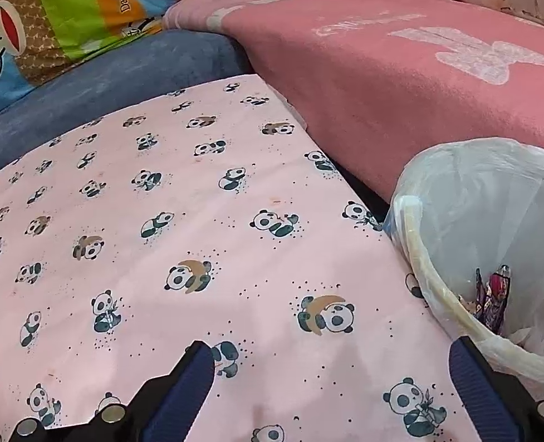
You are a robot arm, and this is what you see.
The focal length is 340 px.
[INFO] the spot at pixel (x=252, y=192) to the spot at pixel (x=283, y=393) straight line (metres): 0.174
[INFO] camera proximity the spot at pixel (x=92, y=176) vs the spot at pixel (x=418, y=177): spot at pixel (x=418, y=177)
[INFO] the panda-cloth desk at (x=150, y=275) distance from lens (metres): 0.248
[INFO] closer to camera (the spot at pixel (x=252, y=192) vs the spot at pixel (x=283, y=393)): spot at pixel (x=283, y=393)
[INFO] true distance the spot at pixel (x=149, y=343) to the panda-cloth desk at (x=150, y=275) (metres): 0.057
